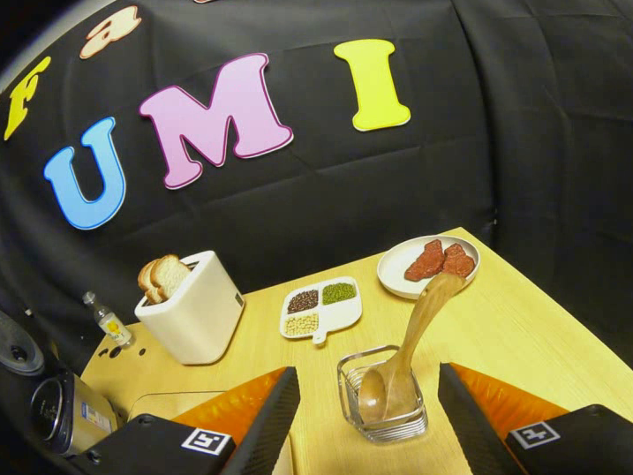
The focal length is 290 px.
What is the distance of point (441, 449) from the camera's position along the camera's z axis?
198 mm

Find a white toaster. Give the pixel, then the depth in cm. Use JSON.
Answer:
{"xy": [193, 316], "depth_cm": 46.2}

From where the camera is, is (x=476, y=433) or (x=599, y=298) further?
(x=599, y=298)

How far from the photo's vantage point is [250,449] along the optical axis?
2.64 inches

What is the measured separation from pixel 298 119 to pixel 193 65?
1.210 feet

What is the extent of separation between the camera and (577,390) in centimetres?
17.2

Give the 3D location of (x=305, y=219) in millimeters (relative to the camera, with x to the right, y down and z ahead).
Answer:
(-29, -55, 763)

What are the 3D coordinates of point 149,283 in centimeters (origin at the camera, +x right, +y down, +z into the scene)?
(-31.8, 9.2, 45.8)

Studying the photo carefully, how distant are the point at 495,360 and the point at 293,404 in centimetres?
30.2

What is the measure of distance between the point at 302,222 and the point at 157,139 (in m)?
0.50

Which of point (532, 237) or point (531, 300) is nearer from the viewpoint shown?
point (531, 300)

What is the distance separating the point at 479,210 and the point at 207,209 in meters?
0.83

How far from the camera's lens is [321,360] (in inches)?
15.93

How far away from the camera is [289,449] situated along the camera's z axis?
0.25m

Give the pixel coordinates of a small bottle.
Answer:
(109, 324)

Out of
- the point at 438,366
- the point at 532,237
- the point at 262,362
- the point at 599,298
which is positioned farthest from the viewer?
the point at 532,237

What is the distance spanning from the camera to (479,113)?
706 millimetres

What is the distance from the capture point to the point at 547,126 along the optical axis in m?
0.53

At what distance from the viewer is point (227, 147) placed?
2.218 ft
